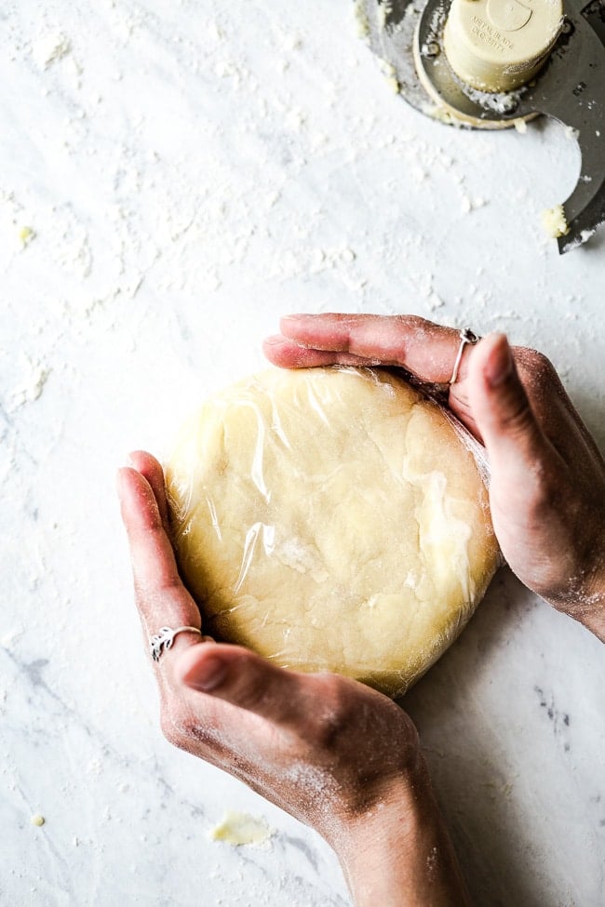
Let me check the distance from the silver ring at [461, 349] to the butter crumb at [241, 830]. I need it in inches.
7.9 inches
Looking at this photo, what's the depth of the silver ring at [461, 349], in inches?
16.0 inches
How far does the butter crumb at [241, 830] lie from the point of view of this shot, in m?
0.439 metres
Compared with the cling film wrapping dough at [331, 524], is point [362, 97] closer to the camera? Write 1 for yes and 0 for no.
0
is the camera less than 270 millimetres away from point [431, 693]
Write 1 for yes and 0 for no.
0
